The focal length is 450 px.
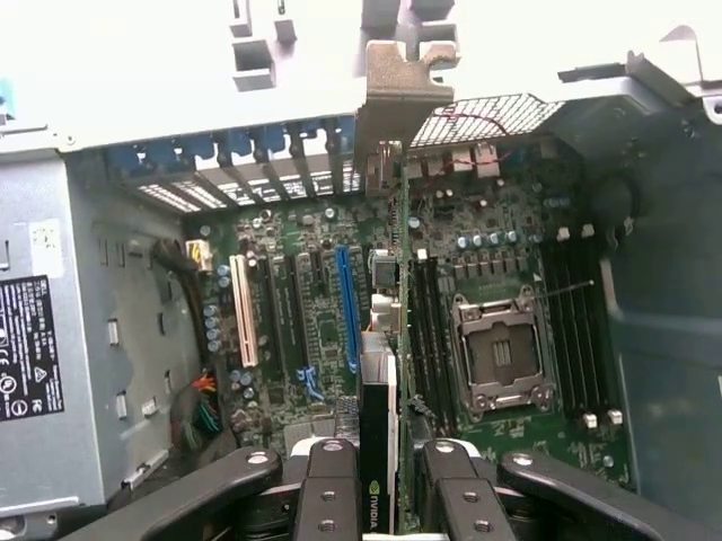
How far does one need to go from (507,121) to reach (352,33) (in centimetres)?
17.4

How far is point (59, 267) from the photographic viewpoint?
0.676 feet

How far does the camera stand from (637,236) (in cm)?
31.4

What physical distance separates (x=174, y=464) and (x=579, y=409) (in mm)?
297

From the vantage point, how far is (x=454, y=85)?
210 mm

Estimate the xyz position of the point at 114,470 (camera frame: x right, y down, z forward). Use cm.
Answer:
(-11.9, 9.5, 21.3)

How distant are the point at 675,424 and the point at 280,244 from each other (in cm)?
31.0

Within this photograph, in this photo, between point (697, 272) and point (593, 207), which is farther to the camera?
point (593, 207)

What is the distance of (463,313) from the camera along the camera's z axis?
350mm

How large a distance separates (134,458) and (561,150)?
1.169 feet

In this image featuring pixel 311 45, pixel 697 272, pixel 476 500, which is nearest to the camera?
pixel 476 500

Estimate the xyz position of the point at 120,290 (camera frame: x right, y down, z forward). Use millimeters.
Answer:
(-133, 8, 245)

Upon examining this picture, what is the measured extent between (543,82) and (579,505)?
0.206 m

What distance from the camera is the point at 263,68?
35.7 centimetres

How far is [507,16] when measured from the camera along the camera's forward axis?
389mm

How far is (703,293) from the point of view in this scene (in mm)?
259

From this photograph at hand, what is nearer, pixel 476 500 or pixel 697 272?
pixel 476 500

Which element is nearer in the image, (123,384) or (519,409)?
(123,384)

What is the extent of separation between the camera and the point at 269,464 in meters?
0.096

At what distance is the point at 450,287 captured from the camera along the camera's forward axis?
1.167 feet

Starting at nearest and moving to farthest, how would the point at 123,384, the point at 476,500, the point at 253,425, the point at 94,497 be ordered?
the point at 476,500, the point at 94,497, the point at 123,384, the point at 253,425

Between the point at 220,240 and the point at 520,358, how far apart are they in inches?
10.13

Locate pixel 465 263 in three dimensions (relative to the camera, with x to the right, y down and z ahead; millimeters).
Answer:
(85, -10, 357)
